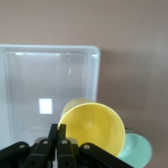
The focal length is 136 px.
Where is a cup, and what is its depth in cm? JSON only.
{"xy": [93, 127], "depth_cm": 22.3}
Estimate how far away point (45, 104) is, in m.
0.381
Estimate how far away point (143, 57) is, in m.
0.343
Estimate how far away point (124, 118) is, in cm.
38.3
